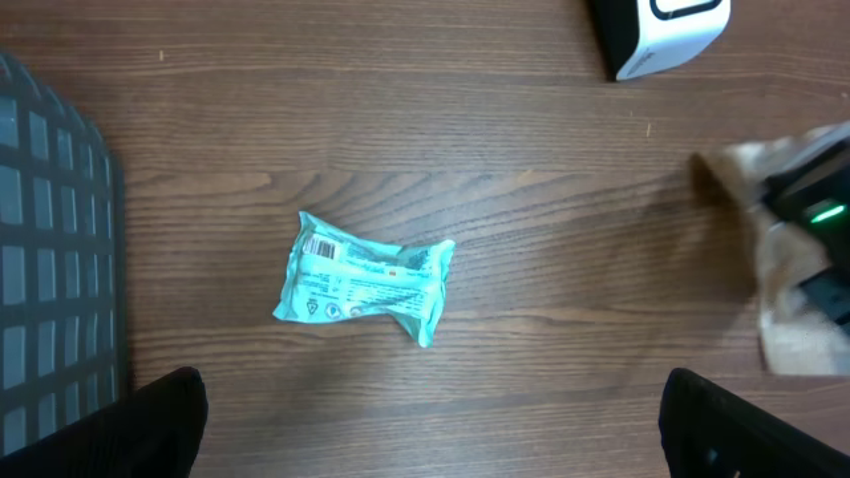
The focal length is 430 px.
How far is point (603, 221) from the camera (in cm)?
39.4
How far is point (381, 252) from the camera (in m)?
0.347
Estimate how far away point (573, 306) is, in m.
0.383
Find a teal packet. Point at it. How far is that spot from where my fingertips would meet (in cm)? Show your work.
Where the fingertips would meet: at (423, 392), depth: about 9.5 cm
Teal packet: at (355, 278), depth: about 32.6 cm
Forward = object depth - fingertip depth = 32.6 - 9.5 = 23.1 cm
Right of the fingertips: about -5.4 cm
Down from the fingertips: about -0.5 cm
Total distance = sqrt(forward^2 + right^2 + down^2) = sqrt(23.1^2 + (-5.4)^2 + (-0.5)^2) = 23.7 cm
